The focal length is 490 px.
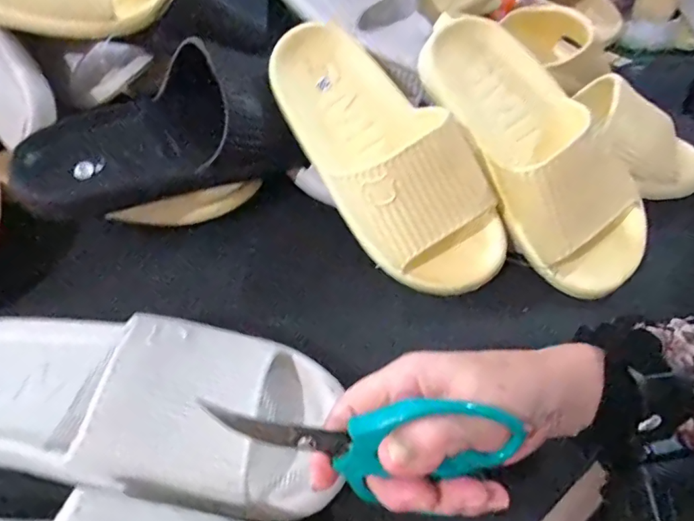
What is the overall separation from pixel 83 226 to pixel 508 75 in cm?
36.8

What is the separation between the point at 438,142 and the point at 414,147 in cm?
1.7

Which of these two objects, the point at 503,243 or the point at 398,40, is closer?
the point at 503,243

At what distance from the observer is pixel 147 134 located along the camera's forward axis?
1.309 feet

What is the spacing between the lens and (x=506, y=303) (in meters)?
0.396

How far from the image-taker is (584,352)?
27.8 centimetres

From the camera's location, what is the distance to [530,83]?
0.412m

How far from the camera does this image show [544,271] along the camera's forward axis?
0.392 meters

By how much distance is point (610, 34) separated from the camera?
3.405 feet

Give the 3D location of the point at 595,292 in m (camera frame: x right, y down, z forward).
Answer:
(0.197, 0.025, 0.387)

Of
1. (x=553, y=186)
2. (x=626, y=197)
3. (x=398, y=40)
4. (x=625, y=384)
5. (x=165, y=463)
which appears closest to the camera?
(x=165, y=463)

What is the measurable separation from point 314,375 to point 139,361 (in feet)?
0.353

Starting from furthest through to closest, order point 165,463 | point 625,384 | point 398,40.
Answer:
point 398,40 → point 625,384 → point 165,463

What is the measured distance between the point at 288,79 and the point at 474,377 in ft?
0.916

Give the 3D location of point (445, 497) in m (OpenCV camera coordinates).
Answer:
(0.048, 0.116, 0.238)

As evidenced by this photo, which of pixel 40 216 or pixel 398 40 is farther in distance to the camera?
pixel 398 40

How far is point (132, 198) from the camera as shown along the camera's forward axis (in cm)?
38.9

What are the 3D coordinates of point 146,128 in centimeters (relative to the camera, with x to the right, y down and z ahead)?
(-16.6, -10.9, 40.0)

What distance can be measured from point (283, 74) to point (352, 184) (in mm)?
114

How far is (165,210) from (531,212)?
0.964 feet

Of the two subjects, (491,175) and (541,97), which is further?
(541,97)

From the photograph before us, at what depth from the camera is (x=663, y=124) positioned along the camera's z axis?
0.508 meters

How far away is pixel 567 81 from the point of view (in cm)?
56.4
